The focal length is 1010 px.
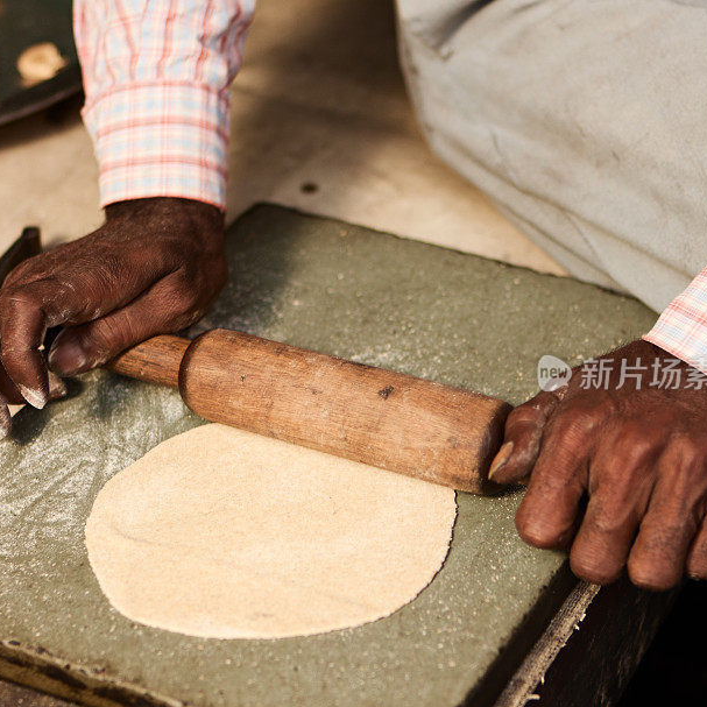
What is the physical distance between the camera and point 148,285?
5.16 feet

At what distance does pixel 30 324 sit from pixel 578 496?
2.50ft

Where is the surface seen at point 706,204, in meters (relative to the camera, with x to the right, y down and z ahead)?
(0.60, -0.25, 1.73)

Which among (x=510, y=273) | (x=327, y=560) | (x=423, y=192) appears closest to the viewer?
(x=327, y=560)

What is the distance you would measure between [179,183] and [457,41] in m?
0.77

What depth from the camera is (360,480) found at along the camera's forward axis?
1.44 meters

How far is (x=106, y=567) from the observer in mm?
1323

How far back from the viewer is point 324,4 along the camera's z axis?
3253mm

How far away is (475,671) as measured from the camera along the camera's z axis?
1200 millimetres

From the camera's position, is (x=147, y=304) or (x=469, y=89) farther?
(x=469, y=89)

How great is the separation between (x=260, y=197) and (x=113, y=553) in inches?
48.4

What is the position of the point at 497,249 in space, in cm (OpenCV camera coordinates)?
(31, -22, 219)

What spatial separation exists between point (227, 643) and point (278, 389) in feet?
1.25

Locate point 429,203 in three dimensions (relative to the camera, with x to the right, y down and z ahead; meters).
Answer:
(0.17, -0.35, 2.35)

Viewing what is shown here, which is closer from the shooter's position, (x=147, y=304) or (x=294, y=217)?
(x=147, y=304)

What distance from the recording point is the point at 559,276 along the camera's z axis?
1915 millimetres

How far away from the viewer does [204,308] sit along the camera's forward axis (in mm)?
1694

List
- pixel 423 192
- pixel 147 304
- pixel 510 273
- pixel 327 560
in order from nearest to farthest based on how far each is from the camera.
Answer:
1. pixel 327 560
2. pixel 147 304
3. pixel 510 273
4. pixel 423 192

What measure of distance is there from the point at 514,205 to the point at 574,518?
1004mm

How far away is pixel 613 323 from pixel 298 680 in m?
0.92

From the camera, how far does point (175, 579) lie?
1.30 metres

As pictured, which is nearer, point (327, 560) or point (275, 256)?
point (327, 560)

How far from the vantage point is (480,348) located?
5.63 ft
